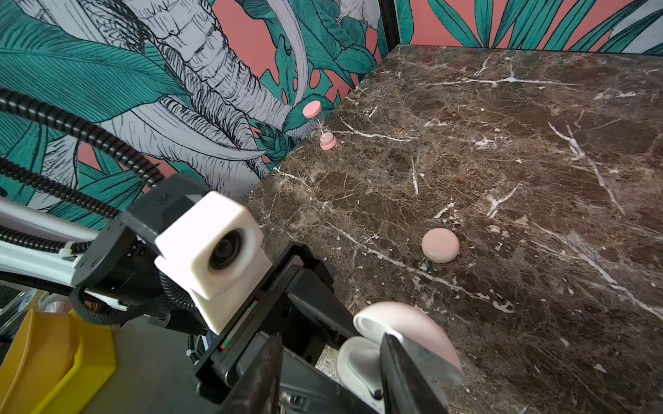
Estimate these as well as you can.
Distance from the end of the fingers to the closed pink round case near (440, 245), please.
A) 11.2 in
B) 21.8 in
A
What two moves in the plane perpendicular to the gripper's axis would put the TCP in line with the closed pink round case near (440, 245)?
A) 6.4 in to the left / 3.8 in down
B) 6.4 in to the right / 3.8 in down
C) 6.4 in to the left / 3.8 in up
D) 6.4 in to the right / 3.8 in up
B
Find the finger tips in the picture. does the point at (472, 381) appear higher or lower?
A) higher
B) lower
B
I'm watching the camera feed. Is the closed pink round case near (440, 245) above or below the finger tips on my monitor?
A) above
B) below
A
